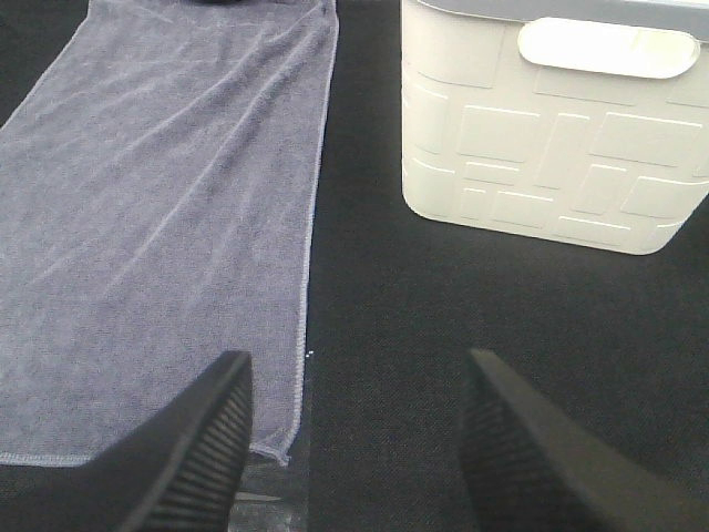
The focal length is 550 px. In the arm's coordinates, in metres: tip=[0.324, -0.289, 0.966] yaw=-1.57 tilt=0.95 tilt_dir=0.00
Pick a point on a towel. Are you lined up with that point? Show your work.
Towel: pixel (155, 211)
Going straight down, the gripper lands: below the picture
Gap right in the picture: about -0.159 m
Gap up in the picture: about 0.248 m
Picture right, in the arm's axes = (cos(yaw), sin(yaw)) = (cos(-1.57), sin(-1.57)) = (0.001, -1.000)
Picture up, in the arm's axes = (-sin(yaw), cos(yaw)) = (1.000, 0.001)
Move = gap right * picture right + gap up * picture up = -0.159 * (0.001, -1.000) + 0.248 * (1.000, 0.001) = (0.248, 0.159) m
Target = tip + move = (0.324, -0.289) + (0.248, 0.159) = (0.572, -0.130) m
Distance to move = sqrt(0.248^2 + 0.159^2) = 0.295 m
Lined up (within 0.02 m)? 0.295 >= 0.02, so no
